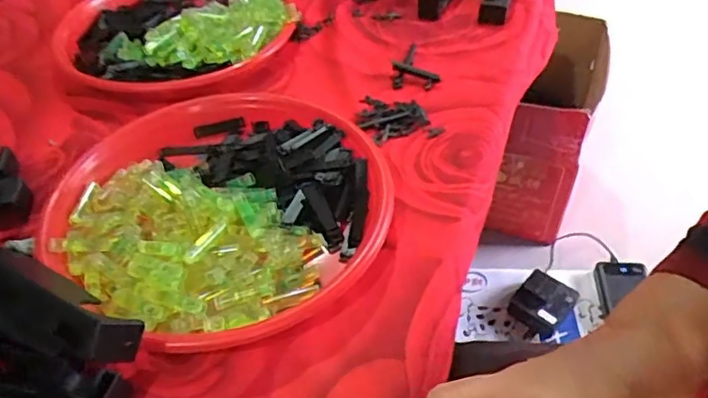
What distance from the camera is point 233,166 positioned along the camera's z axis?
475 millimetres

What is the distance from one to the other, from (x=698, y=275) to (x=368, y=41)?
40.4 centimetres

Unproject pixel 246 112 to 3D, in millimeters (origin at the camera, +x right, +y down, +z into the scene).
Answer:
(-97, -78, 525)

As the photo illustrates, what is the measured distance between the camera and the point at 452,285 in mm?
424

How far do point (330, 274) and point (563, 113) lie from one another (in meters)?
0.621

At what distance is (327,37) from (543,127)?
0.427 meters

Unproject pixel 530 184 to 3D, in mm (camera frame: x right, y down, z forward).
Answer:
(314, -25, 1041)

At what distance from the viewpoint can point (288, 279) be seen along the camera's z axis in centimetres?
40.6

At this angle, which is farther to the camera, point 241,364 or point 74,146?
point 74,146

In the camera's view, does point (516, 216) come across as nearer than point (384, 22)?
No

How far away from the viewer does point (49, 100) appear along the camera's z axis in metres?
0.576

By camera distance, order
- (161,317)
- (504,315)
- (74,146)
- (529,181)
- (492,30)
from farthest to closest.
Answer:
(529,181) → (504,315) → (492,30) → (74,146) → (161,317)

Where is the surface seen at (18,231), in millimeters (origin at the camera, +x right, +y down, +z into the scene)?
(-263, 25, 460)

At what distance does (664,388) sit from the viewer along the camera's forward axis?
0.862 feet

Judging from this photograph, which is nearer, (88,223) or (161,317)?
(161,317)

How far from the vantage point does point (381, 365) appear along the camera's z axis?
1.210 ft

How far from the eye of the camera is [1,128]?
56.7 centimetres

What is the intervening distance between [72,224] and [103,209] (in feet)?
0.089

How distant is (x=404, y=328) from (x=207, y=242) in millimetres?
152

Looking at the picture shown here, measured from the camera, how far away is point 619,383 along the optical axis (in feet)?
0.826

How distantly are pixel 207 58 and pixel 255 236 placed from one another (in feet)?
0.776

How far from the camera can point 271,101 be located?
1.702ft

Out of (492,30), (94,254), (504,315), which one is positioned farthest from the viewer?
(504,315)
